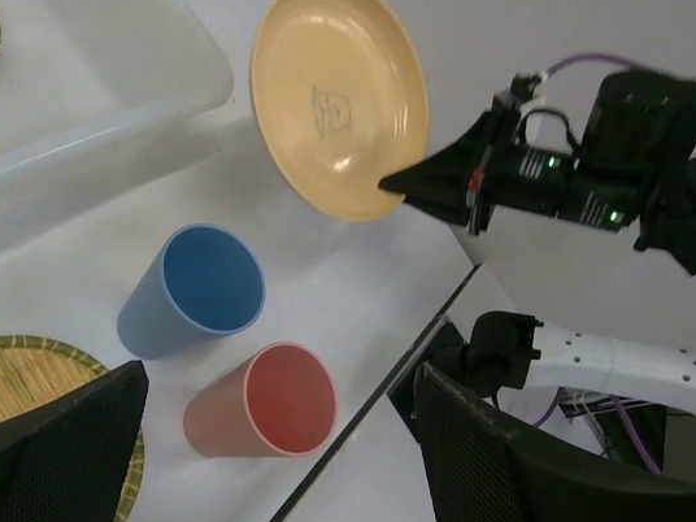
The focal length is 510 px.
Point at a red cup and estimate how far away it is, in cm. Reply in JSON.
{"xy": [273, 408], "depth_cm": 45.0}
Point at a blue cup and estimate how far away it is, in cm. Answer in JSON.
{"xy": [200, 294], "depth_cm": 44.2}
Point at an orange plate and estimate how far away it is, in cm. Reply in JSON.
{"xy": [339, 92], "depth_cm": 44.7}
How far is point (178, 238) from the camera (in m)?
0.372
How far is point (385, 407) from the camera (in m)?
0.613
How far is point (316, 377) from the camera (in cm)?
41.7
